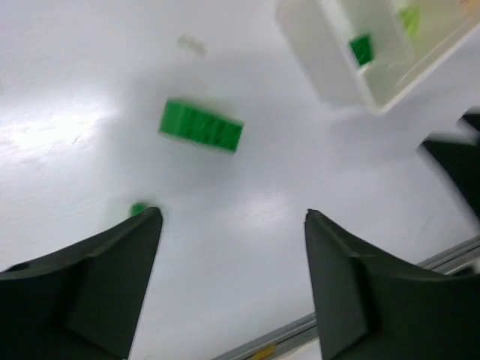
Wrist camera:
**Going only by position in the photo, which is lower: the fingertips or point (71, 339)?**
Point (71, 339) is lower in the photo.

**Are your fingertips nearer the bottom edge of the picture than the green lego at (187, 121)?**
Yes.

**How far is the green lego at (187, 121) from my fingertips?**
13.4 cm away.

